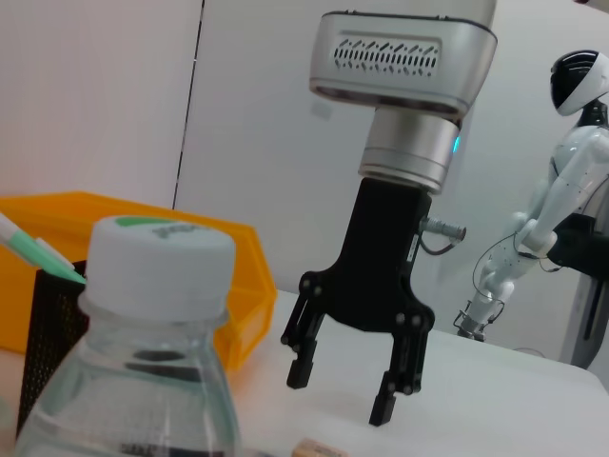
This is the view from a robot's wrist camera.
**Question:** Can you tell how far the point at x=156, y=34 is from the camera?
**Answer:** Depth: 71.6 cm.

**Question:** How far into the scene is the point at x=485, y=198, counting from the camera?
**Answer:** 243.7 cm or so.

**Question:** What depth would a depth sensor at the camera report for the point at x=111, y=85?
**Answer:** About 65.1 cm.

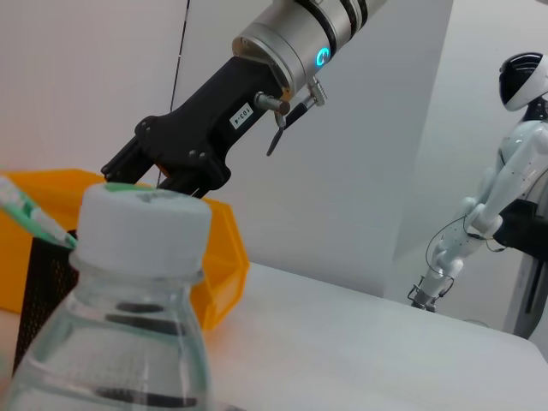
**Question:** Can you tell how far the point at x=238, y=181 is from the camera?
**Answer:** Depth: 84.6 cm.

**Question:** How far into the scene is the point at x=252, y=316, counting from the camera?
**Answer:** 58.0 cm or so.

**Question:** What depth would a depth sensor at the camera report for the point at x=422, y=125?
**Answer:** About 77.5 cm.

